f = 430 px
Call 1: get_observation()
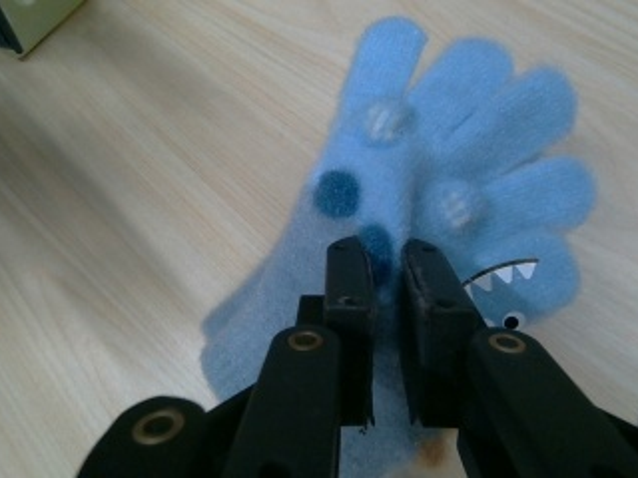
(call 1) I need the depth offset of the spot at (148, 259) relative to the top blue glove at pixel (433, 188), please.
About 8.9 cm
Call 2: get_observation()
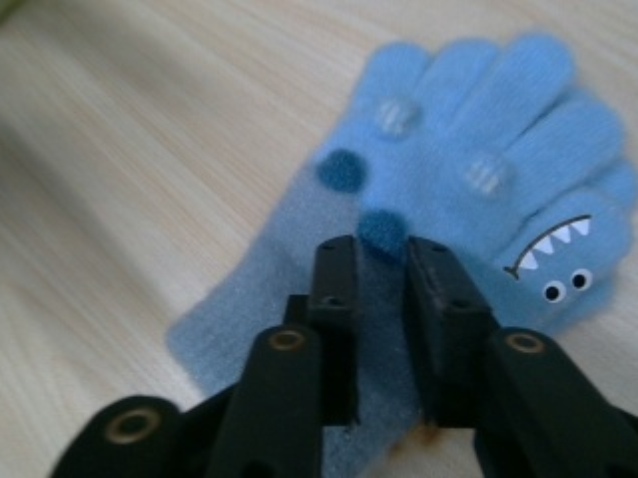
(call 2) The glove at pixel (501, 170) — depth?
About 11.6 cm
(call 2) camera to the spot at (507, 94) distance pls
About 11.8 cm
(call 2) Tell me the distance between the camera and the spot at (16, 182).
About 17.7 cm
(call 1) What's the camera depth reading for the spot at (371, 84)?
About 9.9 cm
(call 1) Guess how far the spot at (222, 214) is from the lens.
About 18.1 cm
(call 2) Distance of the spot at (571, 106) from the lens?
About 11.8 cm
